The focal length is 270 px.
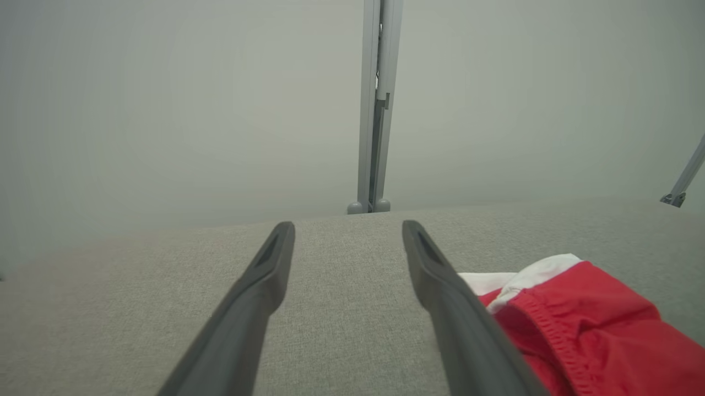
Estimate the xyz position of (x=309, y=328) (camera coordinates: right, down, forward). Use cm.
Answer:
(-3.5, 9.7, 21.7)

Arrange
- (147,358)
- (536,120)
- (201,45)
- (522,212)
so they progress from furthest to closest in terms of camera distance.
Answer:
(536,120) > (201,45) > (522,212) > (147,358)

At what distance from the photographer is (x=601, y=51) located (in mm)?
596

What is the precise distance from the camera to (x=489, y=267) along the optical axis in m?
0.285

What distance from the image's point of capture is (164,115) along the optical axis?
0.537 m

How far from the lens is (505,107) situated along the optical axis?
2.092 feet

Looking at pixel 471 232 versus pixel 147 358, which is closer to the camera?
pixel 147 358

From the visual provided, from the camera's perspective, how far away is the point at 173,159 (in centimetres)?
58.4

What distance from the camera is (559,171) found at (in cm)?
74.7

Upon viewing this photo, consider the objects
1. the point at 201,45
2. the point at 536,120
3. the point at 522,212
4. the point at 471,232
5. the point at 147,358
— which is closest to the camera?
the point at 147,358

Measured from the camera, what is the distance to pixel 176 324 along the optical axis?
0.220 meters

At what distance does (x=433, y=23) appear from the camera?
0.534 metres

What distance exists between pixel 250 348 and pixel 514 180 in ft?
2.746

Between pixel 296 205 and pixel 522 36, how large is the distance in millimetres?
638

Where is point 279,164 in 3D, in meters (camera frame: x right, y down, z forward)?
(-0.169, -0.105, 0.623)

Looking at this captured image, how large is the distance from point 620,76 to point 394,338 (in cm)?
87.4

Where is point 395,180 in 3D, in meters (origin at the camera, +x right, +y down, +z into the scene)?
(0.112, -0.076, 0.703)

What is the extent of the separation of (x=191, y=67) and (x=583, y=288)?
65.8 centimetres

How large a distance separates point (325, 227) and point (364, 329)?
0.176 m

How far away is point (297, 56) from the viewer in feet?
1.715

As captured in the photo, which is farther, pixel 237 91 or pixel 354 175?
pixel 354 175

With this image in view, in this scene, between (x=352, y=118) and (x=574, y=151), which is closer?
(x=352, y=118)

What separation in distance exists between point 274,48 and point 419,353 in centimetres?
55.8
